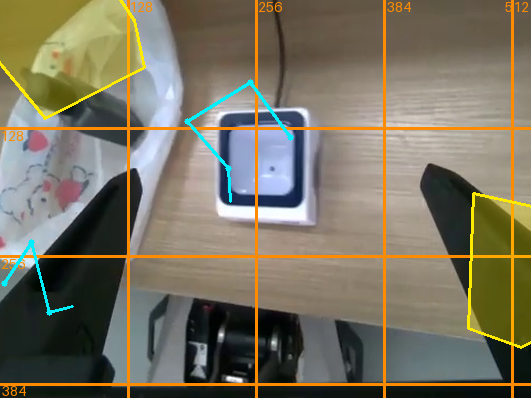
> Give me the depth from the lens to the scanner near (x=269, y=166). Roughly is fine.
about 34 centimeters
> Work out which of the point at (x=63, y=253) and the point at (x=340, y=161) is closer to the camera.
the point at (x=63, y=253)
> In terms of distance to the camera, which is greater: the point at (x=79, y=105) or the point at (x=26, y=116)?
the point at (x=26, y=116)
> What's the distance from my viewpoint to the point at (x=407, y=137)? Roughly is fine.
about 37 centimeters
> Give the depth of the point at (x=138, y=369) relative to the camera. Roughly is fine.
about 123 centimeters
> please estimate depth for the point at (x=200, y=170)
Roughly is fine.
about 43 centimeters
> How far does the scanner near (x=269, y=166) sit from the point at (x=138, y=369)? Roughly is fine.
about 117 centimeters
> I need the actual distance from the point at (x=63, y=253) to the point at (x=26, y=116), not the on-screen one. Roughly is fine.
about 45 centimeters
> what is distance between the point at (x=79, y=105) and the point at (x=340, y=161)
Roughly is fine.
about 28 centimeters
